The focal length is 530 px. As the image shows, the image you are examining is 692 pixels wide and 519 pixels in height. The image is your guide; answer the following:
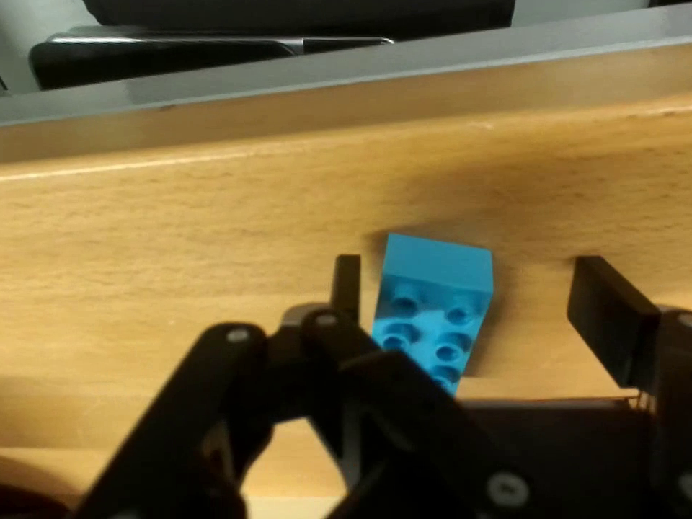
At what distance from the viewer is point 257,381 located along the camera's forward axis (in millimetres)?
112

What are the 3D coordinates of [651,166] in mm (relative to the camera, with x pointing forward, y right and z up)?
(140, 83, 25)

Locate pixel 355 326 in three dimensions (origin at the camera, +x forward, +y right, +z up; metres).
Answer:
(0.119, 0.002, -0.015)

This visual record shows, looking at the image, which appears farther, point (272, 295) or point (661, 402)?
point (272, 295)

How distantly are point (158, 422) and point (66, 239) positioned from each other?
121mm

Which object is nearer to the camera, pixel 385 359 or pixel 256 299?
pixel 385 359

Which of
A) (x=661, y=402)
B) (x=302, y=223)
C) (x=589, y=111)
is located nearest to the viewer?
(x=661, y=402)

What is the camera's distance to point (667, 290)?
6.48 inches

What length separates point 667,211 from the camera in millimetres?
147

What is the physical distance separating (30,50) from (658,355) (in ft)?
1.17

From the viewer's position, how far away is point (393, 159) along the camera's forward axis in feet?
0.49

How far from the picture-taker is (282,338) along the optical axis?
12.3 centimetres

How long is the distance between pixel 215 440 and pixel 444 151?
0.10 meters

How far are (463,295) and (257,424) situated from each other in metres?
0.07

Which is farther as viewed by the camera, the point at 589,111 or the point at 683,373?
the point at 589,111

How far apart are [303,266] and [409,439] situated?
106 mm

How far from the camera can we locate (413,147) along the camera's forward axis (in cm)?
14.6

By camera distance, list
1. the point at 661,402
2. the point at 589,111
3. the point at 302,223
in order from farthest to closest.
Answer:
the point at 302,223 → the point at 589,111 → the point at 661,402

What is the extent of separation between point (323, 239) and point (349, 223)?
11 millimetres

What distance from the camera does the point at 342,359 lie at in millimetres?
104

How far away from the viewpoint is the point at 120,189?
0.17 metres

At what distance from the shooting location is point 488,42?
22.6 centimetres

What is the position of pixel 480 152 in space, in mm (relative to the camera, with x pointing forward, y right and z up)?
(144, 37, 30)
